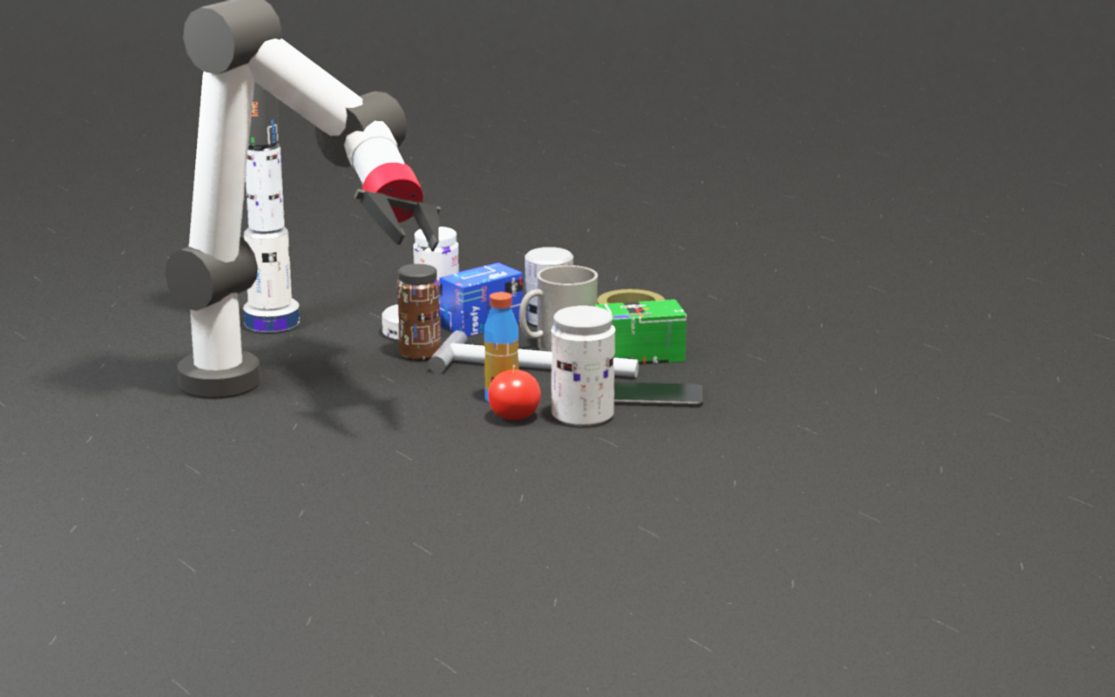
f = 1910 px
<question>Is the camera more than 4.9m away from the jar at (583, 366)?</question>
<answer>nope</answer>
<question>Is the camera more than 6m away from the box at (648, 331)?</question>
<answer>nope</answer>
<question>Is the camera more than 4m away from the can at (265, 189)?</question>
<answer>nope</answer>
<question>Is the camera more than 6m away from the bottle at (500, 339)?</question>
<answer>nope</answer>
<question>Is the camera more than 6.7m away from point (621, 359)?</question>
<answer>nope</answer>
<question>Is the camera more than 2.9m away from point (328, 578)?</question>
<answer>nope</answer>
<question>Could you work out the distance between the jar at (583, 366) and the bottle at (500, 339) (meters)? Answer in a sentence.</question>
<answer>The vector from the jar at (583, 366) to the bottle at (500, 339) has a length of 0.14m.</answer>
<question>How far is it from the box at (648, 331) over to point (621, 359) (meters)? Answer in a sentence.</question>
<answer>In the real scene, the box at (648, 331) and point (621, 359) are separated by 0.07m, point to point.</answer>
